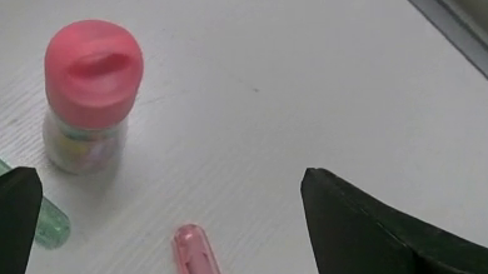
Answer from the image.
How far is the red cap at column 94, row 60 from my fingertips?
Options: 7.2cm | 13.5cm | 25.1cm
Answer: 7.2cm
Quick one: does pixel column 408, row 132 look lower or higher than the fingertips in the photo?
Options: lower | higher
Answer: higher
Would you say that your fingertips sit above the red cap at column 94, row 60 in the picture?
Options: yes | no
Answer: no
